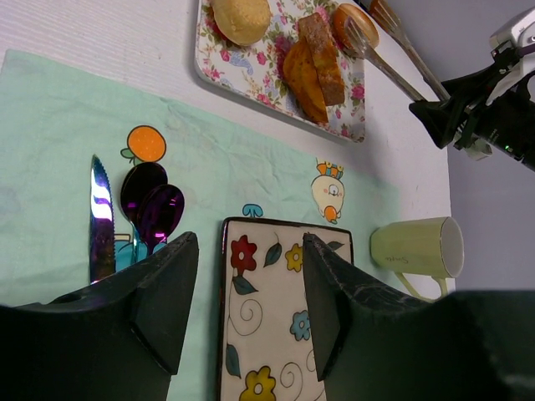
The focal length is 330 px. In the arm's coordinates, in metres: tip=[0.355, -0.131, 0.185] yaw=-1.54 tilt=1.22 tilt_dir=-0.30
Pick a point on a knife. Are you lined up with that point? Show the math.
Knife: at (101, 221)
Where the gripper would land if lowered straight down: (121, 253)
Gap right in the image ≈ -0.018 m
Gap up in the image ≈ 0.026 m
Image right, in the arm's axes = (cos(yaw), sin(yaw)) = (cos(-1.54), sin(-1.54)) = (0.031, -1.000)
Image up, in the arm's axes = (-sin(yaw), cos(yaw)) = (1.000, 0.031)
Move = gap right · image right + gap up · image up = -0.018 · (0.031, -1.000) + 0.026 · (1.000, 0.031) = (0.025, 0.019) m
New position = tip + move = (0.355, -0.131) + (0.025, 0.019) = (0.380, -0.112) m
Length of the move = √(0.025² + 0.019²) = 0.031 m
Lined up (within 0.02 m)? 0.031 ≥ 0.02, so no
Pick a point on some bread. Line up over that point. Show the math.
Bread: at (314, 31)
Where the gripper would land if lowered straight down: (121, 253)
Gap right in the image ≈ 0.163 m
Gap up in the image ≈ 0.255 m
Image right, in the arm's axes = (cos(yaw), sin(yaw)) = (cos(-1.54), sin(-1.54)) = (0.031, -1.000)
Image up, in the arm's axes = (-sin(yaw), cos(yaw)) = (1.000, 0.031)
Move = gap right · image right + gap up · image up = 0.163 · (0.031, -1.000) + 0.255 · (1.000, 0.031) = (0.260, -0.155) m
New position = tip + move = (0.355, -0.131) + (0.260, -0.155) = (0.615, -0.286) m
Length of the move = √(0.260² + (-0.155)²) = 0.303 m
Lined up to begin with (within 0.02 m)? 0.303 ≥ 0.02, so no
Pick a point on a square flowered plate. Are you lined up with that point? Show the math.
Square flowered plate: at (266, 363)
Where the gripper would land if lowered straight down: (121, 253)
Gap right in the image ≈ 0.158 m
Gap up in the image ≈ -0.109 m
Image right, in the arm's axes = (cos(yaw), sin(yaw)) = (cos(-1.54), sin(-1.54)) = (0.031, -1.000)
Image up, in the arm's axes = (-sin(yaw), cos(yaw)) = (1.000, 0.031)
Move = gap right · image right + gap up · image up = 0.158 · (0.031, -1.000) + (-0.109) · (1.000, 0.031) = (-0.104, -0.161) m
New position = tip + move = (0.355, -0.131) + (-0.104, -0.161) = (0.251, -0.292) m
Length of the move = √((-0.104)² + (-0.161)²) = 0.192 m
Lined up (within 0.02 m)? 0.192 ≥ 0.02, so no
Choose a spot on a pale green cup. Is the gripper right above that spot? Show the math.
Pale green cup: at (426, 246)
Where the gripper would land if lowered straight down: (121, 253)
Gap right in the image ≈ 0.357 m
Gap up in the image ≈ 0.020 m
Image right, in the arm's axes = (cos(yaw), sin(yaw)) = (cos(-1.54), sin(-1.54)) = (0.031, -1.000)
Image up, in the arm's axes = (-sin(yaw), cos(yaw)) = (1.000, 0.031)
Move = gap right · image right + gap up · image up = 0.357 · (0.031, -1.000) + 0.020 · (1.000, 0.031) = (0.031, -0.356) m
New position = tip + move = (0.355, -0.131) + (0.031, -0.356) = (0.386, -0.487) m
Length of the move = √(0.031² + (-0.356)²) = 0.357 m
Lined up (within 0.02 m)? 0.357 ≥ 0.02, so no
